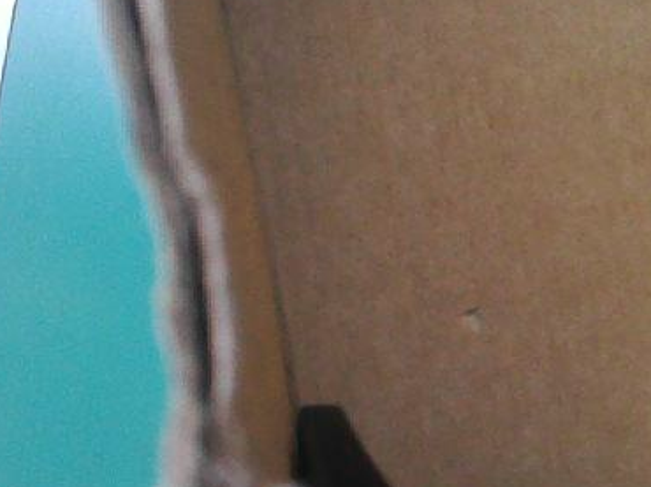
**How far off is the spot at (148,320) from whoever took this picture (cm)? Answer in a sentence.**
The image puts the spot at (148,320) at a depth of 40.4 centimetres.

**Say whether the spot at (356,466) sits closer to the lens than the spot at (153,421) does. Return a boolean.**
true

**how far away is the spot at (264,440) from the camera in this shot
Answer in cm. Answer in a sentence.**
From where the picture was taken, the spot at (264,440) is about 10.4 centimetres away.

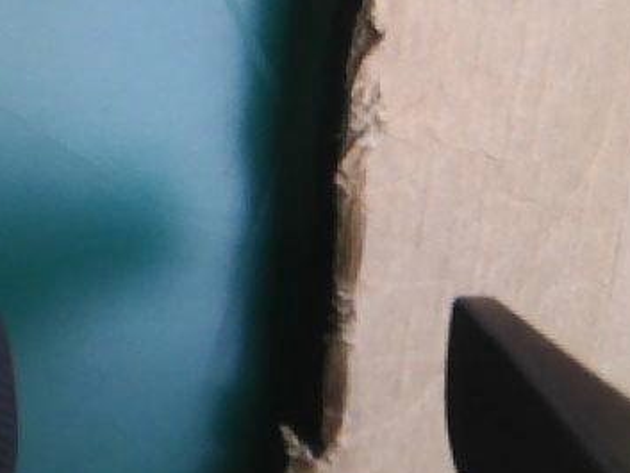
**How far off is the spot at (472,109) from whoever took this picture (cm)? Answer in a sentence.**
The image puts the spot at (472,109) at a depth of 18.1 centimetres.

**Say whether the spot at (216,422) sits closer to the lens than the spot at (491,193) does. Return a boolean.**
true

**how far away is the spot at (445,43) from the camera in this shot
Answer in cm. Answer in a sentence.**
From where the picture was taken, the spot at (445,43) is about 17.3 centimetres away.

